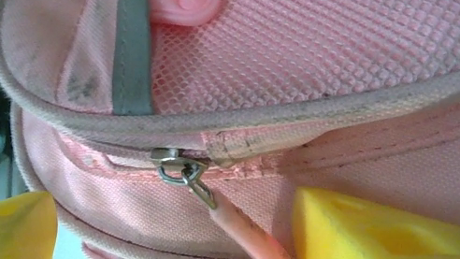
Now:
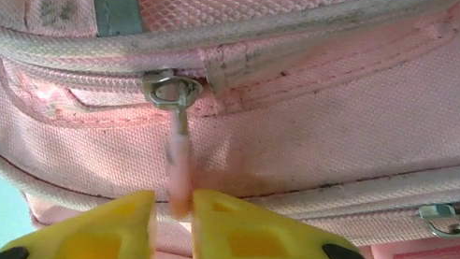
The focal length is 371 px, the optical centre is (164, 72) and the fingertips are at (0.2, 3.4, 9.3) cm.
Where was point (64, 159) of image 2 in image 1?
[100, 204]
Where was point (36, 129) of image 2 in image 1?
[78, 174]
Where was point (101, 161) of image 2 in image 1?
[131, 210]
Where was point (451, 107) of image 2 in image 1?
out of view
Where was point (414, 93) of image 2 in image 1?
[453, 178]
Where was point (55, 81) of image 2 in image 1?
[84, 144]
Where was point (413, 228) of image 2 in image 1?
out of view
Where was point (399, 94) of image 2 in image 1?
[435, 177]
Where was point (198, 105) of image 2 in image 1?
[219, 169]
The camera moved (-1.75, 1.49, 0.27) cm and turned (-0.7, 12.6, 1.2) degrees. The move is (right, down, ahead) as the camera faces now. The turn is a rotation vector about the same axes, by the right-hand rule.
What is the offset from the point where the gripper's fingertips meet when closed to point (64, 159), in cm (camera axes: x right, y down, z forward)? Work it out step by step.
Same point in image 1: (100, 204)
Lens distortion: small
With the camera's turn undone = (100, 204) rotated by (0.7, -12.6, -1.2) degrees = (15, 210)
Disparity in y = 210 - 159 = 51 px
Pixels from centre = 210 - 72 = 138 px
Depth = (focal length × move down - pixels from centre × move ahead) / disparity = (371 × 1.49 - 138 × 0.27) / 51 = (552.79 - 37.26) / 51 = 515.53 / 51 = 10.1 cm
Right of the camera = (x - centre x) × depth / focal length = (64 - 164) × 10.1 / 371 = -2.7 cm
Down from the camera = (y - centre y) × depth / focal length = (159 - 72) × 10.1 / 371 = 2.4 cm
From the fingertips = (right, down, depth) - fingertips = (-2.7, 2.4, 10.1) - (0.2, 3.4, 9.3) = (-2.9, -1.0, 0.8) cm
If I closed now, would that point be between the fingertips? maybe
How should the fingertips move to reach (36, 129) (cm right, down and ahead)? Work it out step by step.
Same point in image 1: (78, 174)
Lens distortion: small
With the camera's turn undone = (78, 174) rotated by (0.7, -12.6, -1.2) degrees = (-11, 180)
Disparity in y = 180 - 129 = 51 px
Pixels from centre = 180 - 72 = 108 px
Depth = (focal length × move down - pixels from centre × move ahead) / disparity = (371 × 1.49 - 108 × 0.27) / 51 = (552.79 - 29.16) / 51 = 523.63 / 51 = 10.3 cm
Right of the camera = (x - centre x) × depth / focal length = (36 - 164) × 10.3 / 371 = -3.6 cm
Down from the camera = (y - centre y) × depth / focal length = (129 - 72) × 10.3 / 371 = 1.6 cm
From the fingertips = (right, down, depth) - fingertips = (-3.6, 1.6, 10.3) - (0.2, 3.4, 9.3) = (-3.8, -1.8, 1.0) cm
If I closed now, would that point be between the fingertips? no
